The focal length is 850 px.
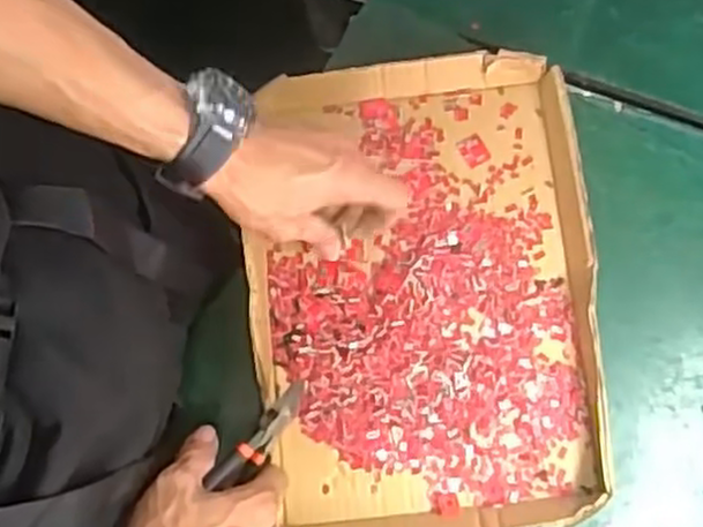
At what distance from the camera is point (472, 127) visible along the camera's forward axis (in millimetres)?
633

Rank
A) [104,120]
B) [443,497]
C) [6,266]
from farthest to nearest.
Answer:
[443,497] > [104,120] > [6,266]

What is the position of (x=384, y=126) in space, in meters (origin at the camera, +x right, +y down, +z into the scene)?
(0.025, -0.104, 0.641)

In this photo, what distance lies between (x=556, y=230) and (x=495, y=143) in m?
0.08

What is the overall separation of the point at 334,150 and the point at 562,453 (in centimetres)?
26.2

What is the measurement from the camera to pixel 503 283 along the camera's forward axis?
612 millimetres

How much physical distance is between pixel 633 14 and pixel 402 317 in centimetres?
29.7

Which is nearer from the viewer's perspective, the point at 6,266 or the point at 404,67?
the point at 6,266

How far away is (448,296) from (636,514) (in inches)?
7.69

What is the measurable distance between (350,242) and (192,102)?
161 mm

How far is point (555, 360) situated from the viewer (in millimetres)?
600

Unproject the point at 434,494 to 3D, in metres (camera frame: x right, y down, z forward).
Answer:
(0.057, 0.157, 0.592)

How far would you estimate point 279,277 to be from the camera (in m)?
0.63

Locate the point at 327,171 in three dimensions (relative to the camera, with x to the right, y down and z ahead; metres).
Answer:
(-0.015, -0.057, 0.525)

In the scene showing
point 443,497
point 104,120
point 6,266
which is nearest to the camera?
point 6,266

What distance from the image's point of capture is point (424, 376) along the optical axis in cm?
60.3

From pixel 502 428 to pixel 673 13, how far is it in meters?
0.34

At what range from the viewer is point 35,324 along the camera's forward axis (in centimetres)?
39.3

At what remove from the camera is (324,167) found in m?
0.52

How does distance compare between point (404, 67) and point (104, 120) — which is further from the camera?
point (404, 67)

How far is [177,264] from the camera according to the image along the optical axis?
61.0 cm

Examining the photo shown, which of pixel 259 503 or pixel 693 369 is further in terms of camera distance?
pixel 693 369

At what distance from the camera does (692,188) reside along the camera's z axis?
24.11 inches
